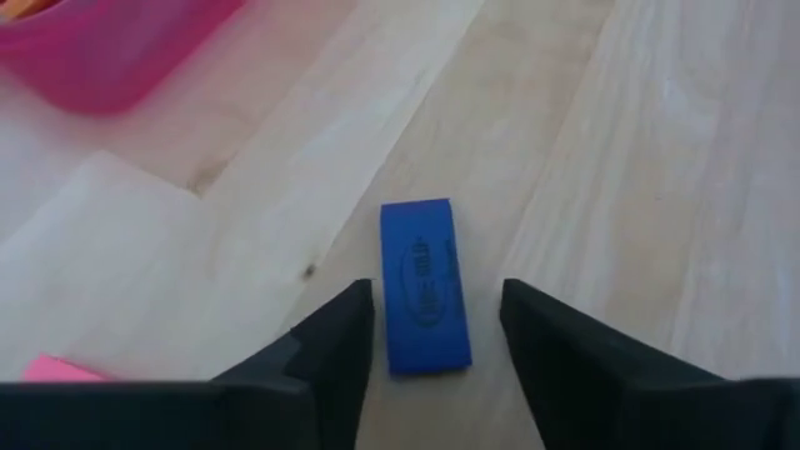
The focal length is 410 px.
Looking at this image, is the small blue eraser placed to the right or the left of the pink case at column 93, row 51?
right
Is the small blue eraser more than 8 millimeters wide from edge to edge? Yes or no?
yes
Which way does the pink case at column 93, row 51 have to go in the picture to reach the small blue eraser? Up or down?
down
